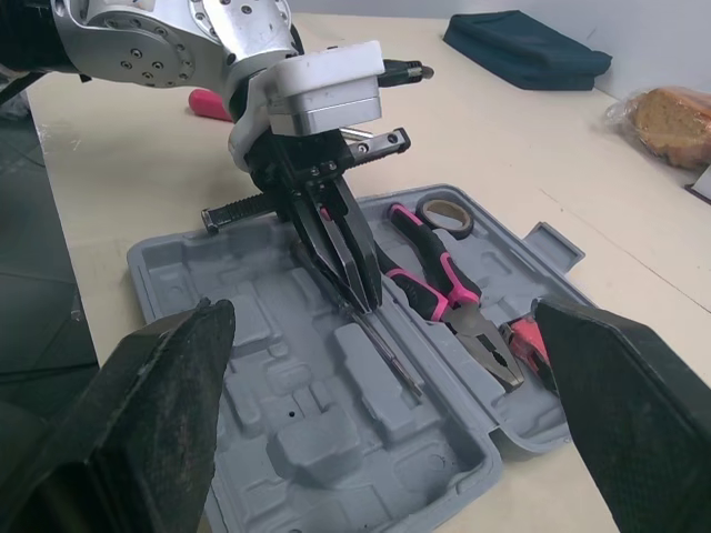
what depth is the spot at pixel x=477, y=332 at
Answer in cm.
26 centimeters.

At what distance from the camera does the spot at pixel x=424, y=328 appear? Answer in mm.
249 millimeters.

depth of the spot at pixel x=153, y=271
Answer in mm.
256 millimeters.

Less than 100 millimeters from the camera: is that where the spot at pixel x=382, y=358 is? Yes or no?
No.

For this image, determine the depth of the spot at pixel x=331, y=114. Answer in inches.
7 inches.

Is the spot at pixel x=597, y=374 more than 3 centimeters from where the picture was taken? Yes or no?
Yes.

